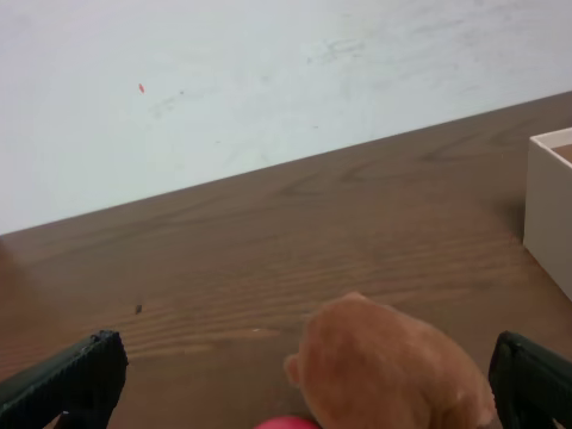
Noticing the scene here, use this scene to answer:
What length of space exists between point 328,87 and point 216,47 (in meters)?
0.16

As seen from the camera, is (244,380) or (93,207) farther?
(93,207)

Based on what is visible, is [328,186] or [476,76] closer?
[328,186]

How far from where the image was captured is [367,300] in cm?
22.2

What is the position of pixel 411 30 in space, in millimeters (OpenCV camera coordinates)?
(171, -251, 518)

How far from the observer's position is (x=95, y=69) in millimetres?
540

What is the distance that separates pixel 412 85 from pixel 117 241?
475 mm

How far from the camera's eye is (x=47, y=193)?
63.8cm

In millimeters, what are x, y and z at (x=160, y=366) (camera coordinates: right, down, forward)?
(-106, 128, 330)

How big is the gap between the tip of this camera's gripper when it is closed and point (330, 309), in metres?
0.13

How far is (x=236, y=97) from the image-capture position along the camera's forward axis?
562 mm

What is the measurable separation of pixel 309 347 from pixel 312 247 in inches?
8.03

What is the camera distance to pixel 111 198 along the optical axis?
644mm

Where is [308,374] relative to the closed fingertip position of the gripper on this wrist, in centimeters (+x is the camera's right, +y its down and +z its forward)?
(0.9, 5.1, 11.0)

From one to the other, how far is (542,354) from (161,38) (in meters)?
0.56

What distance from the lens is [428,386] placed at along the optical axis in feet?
0.57

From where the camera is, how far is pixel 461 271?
0.33 m

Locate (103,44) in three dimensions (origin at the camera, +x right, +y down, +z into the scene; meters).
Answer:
(-0.244, -0.227, 0.524)

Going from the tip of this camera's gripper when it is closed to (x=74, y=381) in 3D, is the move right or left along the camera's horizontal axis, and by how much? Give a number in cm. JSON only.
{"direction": "left", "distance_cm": 4.6}

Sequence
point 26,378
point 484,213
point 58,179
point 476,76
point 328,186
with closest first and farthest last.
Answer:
point 26,378 → point 484,213 → point 328,186 → point 476,76 → point 58,179

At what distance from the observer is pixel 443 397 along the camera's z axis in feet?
0.58

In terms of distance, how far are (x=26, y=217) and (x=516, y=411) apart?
0.76 metres

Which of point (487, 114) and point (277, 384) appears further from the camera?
point (487, 114)

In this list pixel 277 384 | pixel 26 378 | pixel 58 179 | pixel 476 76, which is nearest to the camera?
pixel 26 378

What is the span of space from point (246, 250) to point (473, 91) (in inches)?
16.23

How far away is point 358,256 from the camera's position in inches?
14.94

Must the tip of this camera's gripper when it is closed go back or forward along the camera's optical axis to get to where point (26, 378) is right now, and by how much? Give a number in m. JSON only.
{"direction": "back", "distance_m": 0.025}
